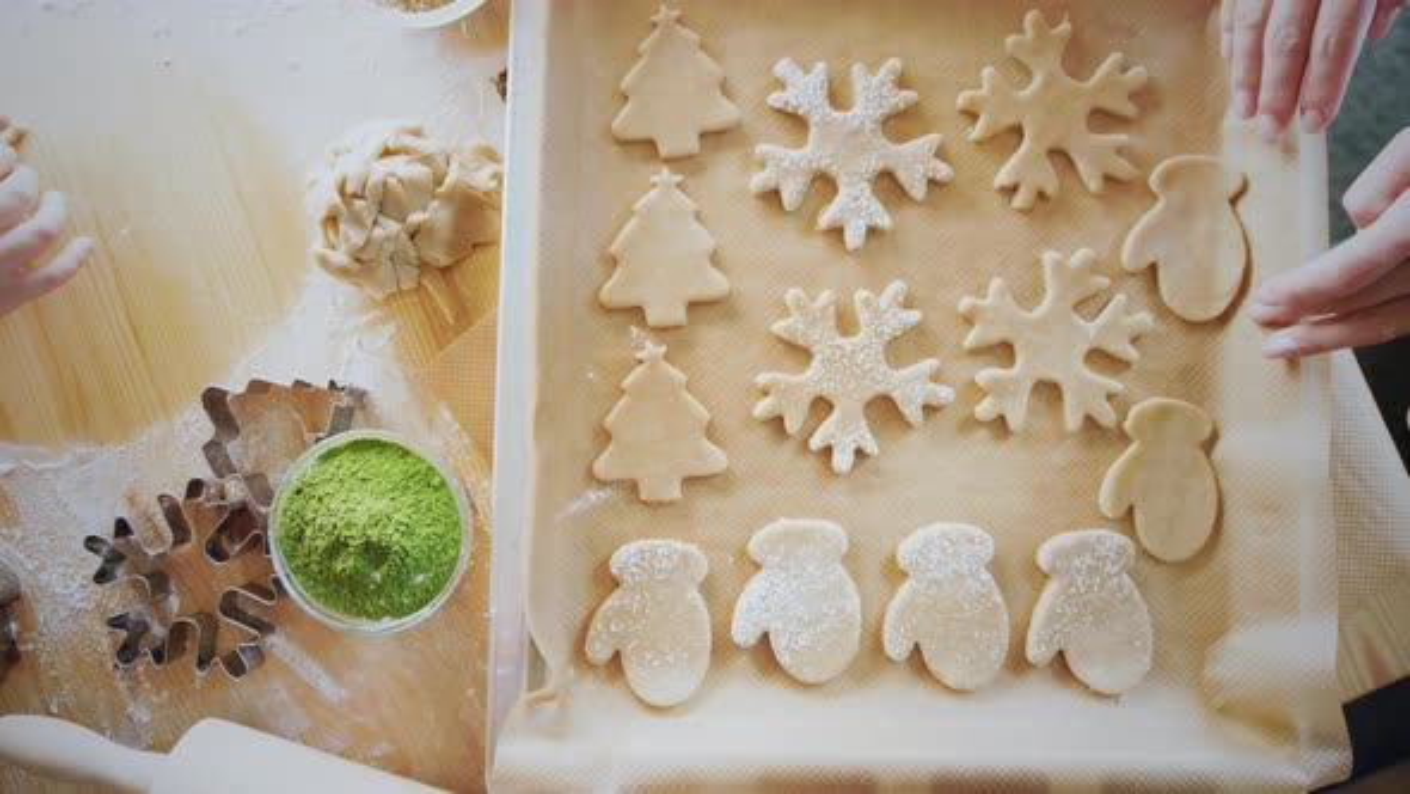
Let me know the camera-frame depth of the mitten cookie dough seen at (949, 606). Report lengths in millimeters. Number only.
715
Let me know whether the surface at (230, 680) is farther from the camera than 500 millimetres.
yep
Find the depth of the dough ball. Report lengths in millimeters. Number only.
711
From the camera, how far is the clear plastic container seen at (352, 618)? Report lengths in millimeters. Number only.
700
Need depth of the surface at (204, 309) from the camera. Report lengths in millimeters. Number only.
754
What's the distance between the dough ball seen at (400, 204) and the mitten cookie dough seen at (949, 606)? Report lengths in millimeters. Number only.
307
